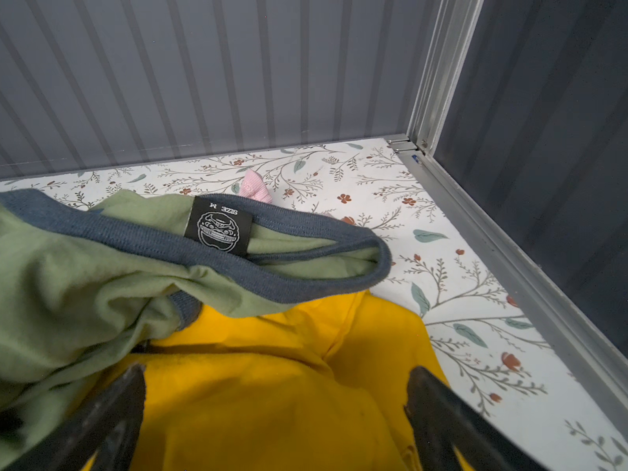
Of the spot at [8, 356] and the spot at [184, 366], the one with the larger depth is the spot at [184, 366].
